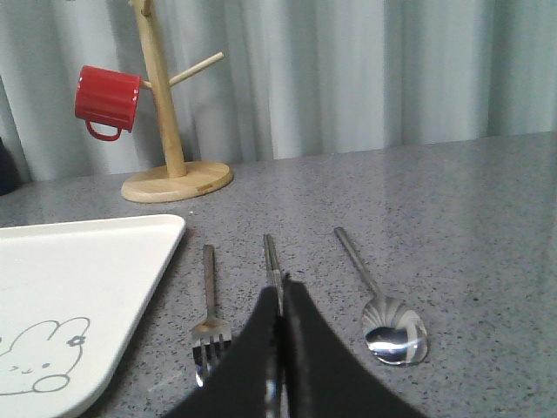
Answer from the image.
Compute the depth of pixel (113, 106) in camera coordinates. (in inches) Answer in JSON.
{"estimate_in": 19.8}
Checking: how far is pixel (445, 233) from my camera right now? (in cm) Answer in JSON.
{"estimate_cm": 38.1}
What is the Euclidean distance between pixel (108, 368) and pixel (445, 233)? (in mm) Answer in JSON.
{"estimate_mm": 288}
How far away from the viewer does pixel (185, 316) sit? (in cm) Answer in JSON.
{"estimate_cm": 30.1}
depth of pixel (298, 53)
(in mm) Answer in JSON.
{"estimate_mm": 614}
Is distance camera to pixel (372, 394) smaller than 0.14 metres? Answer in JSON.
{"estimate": true}
